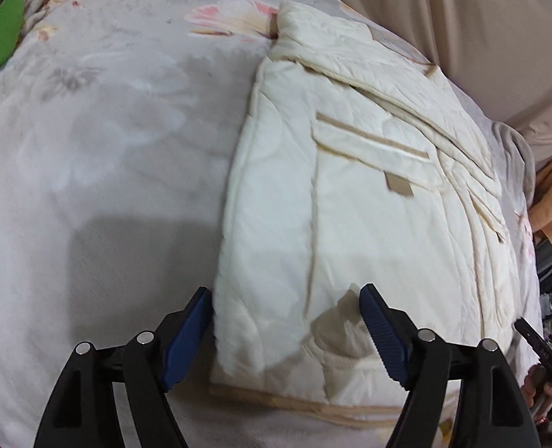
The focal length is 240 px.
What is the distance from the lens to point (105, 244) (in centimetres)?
10.9

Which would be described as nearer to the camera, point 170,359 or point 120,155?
point 170,359

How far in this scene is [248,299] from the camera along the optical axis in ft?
0.368

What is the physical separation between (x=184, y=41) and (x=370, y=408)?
0.388 meters

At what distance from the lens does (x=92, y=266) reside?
10.2cm

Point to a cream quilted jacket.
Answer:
[356, 188]

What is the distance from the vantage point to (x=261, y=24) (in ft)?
0.915

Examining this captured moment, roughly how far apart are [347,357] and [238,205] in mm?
106

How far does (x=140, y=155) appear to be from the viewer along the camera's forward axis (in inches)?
5.44

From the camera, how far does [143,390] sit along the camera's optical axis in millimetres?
46

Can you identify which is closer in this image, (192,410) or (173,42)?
(192,410)

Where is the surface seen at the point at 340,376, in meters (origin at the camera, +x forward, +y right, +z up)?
(0.112, 0.035, -0.085)

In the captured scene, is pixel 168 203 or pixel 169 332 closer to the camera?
pixel 169 332

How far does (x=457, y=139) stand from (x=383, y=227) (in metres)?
0.238

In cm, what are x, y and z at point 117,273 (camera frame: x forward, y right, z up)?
(10.6, -8.4, -2.6)

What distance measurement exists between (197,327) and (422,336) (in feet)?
0.285

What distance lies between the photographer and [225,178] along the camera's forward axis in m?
0.151

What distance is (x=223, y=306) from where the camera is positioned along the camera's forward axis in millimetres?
107

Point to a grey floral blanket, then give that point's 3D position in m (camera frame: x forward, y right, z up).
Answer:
(90, 125), at (0.130, -0.141, 0.074)
